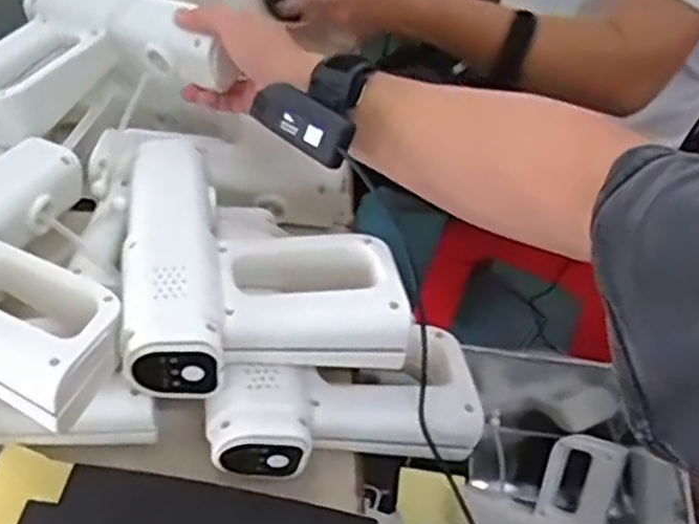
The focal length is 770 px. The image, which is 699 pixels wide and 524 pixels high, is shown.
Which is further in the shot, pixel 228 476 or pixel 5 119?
pixel 5 119

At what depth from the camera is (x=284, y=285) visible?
535 millimetres

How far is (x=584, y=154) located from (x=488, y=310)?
0.74 metres

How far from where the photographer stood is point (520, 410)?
3.790 feet

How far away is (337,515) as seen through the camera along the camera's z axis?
49.4cm

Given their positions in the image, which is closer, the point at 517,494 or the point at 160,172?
the point at 160,172

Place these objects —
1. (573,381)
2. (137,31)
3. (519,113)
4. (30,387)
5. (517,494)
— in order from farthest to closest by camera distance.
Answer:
(517,494), (573,381), (137,31), (519,113), (30,387)

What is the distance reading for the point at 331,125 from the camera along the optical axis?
50.8 centimetres

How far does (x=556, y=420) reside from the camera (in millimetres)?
1133

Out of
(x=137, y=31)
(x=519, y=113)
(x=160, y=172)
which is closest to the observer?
(x=519, y=113)

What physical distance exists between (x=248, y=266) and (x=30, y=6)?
348 mm

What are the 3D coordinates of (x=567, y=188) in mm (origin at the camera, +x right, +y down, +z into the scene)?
(126, -43, 467)

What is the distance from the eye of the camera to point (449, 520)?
3.805ft

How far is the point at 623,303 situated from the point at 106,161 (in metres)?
0.42

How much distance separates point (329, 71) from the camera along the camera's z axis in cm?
53.7

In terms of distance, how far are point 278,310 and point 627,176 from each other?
21.8 cm

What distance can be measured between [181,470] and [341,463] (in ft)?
0.35

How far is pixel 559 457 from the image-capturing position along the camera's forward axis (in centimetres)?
108.0

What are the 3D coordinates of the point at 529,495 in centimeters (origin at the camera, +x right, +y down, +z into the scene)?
(30.0, 39.3, 133.6)

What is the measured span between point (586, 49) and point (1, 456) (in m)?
0.64

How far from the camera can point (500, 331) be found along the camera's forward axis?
1.19 meters

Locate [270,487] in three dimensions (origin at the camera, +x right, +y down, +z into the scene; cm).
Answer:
(-5.1, 14.6, 49.6)
